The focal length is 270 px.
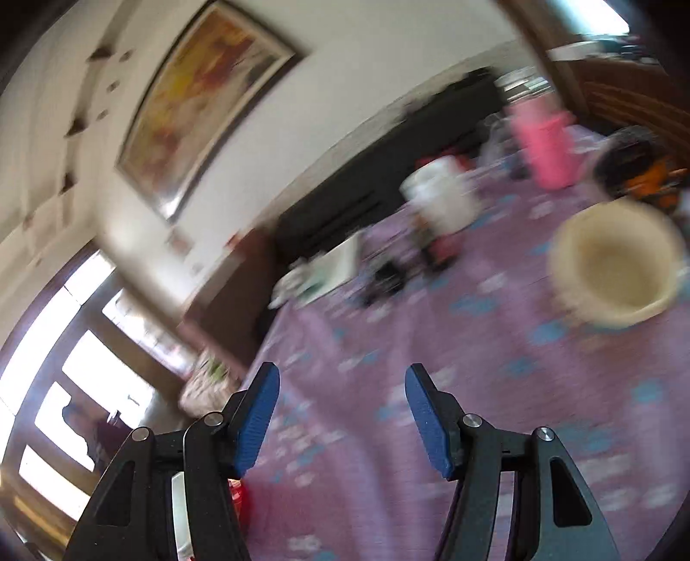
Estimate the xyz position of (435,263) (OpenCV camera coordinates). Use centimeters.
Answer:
(13.7, -5.1, 36.6)

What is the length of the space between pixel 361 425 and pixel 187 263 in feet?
8.944

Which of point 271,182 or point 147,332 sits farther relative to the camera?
point 147,332

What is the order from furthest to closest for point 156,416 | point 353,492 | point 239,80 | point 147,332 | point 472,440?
1. point 147,332
2. point 156,416
3. point 239,80
4. point 353,492
5. point 472,440

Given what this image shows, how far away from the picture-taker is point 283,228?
68.11 inches

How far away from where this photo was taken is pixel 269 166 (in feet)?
5.374

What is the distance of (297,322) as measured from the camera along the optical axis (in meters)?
0.598

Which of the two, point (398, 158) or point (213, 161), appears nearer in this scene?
point (398, 158)

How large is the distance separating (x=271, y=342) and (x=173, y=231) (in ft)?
7.389

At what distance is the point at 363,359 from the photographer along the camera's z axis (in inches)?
14.23

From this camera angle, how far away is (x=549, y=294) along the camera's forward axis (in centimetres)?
21.4

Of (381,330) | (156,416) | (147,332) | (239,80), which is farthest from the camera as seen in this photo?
(147,332)

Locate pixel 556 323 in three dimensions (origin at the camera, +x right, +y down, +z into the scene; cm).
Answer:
(20.6, 2.4, 19.0)

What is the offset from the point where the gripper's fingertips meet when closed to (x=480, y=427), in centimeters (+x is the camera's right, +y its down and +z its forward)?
(4.2, 0.4, -6.2)

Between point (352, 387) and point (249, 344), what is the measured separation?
1.323 meters

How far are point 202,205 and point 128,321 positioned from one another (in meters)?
1.886

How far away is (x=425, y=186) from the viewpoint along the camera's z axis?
372mm

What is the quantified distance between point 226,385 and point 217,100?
1.997m

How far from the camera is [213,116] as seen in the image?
1.388m

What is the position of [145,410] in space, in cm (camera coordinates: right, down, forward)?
(-225.9, 130.4, 225.1)

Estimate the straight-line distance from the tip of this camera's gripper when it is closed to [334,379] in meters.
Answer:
0.257

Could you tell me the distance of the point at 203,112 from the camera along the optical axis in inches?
53.74

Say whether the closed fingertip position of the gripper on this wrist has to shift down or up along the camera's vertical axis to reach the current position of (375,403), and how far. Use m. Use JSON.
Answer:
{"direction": "down", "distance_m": 0.087}

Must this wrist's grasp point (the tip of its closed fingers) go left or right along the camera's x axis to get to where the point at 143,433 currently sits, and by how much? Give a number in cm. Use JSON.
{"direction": "left", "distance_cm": 6.5}

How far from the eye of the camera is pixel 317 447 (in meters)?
0.302

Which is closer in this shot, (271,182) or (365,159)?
(365,159)

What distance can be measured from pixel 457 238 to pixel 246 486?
52.0 cm
